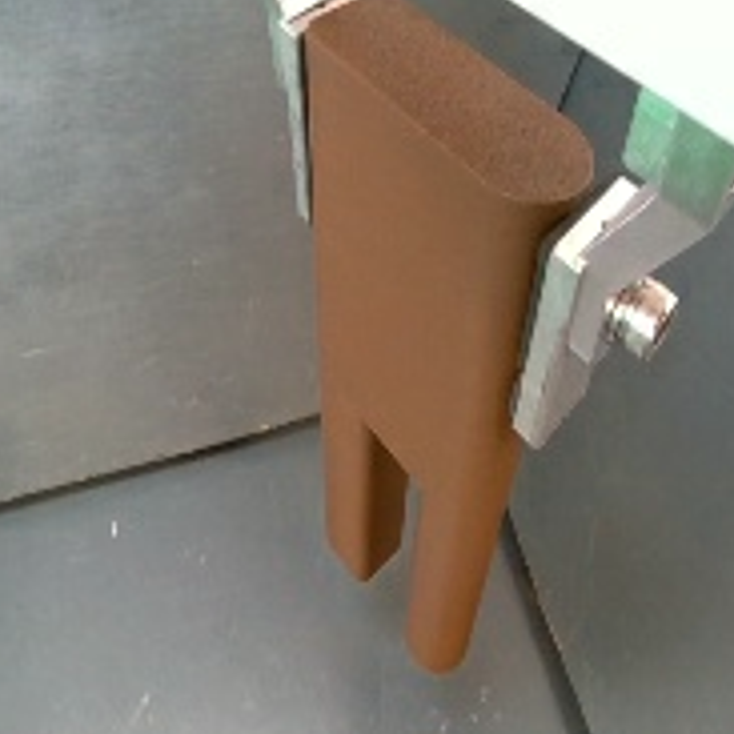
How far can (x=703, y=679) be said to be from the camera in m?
0.218

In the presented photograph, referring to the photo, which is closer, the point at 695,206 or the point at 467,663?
the point at 695,206

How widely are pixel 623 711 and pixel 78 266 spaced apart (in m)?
0.279

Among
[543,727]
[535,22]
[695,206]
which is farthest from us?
[535,22]

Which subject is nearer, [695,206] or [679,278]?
[695,206]

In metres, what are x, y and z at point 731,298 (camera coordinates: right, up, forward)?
(0.147, 0.021, 0.248)

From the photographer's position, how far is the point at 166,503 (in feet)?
1.024

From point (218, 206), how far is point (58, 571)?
15.0cm

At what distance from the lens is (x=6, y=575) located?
29.3 centimetres

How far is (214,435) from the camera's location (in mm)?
321

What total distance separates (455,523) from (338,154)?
0.073 meters

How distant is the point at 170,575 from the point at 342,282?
0.182 m

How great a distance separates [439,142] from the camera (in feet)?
0.369

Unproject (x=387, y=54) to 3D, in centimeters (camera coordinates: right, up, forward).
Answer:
(0.4, 4.7, 12.8)

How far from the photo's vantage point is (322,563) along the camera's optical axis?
0.966 ft

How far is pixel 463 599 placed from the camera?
186 millimetres

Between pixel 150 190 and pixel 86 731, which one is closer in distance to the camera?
pixel 86 731

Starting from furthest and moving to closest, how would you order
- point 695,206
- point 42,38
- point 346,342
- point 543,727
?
point 42,38 → point 543,727 → point 346,342 → point 695,206

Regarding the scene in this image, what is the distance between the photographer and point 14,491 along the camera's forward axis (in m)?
0.305

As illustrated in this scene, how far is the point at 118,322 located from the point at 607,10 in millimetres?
274

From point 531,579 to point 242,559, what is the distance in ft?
0.447

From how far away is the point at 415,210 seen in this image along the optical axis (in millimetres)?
124

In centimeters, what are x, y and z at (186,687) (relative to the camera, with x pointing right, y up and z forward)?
(-7.7, -10.3, 26.5)
